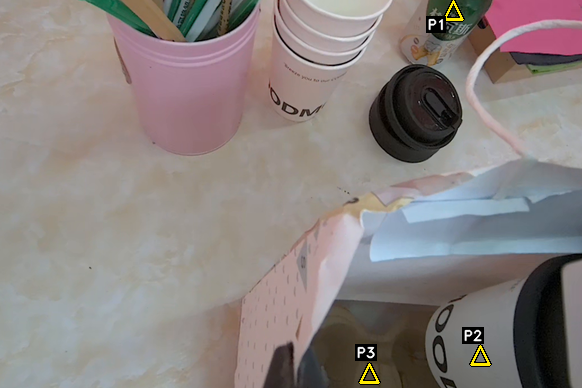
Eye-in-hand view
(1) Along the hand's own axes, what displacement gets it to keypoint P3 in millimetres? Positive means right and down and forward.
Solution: (63, 195, 129)
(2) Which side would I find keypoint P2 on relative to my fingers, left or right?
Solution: right
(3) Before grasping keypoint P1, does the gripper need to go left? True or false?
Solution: false
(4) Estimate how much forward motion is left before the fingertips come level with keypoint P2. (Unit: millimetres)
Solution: 67
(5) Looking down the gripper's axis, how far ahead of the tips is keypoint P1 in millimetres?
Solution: 357
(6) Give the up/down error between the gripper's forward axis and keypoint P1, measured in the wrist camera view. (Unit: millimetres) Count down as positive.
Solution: -29
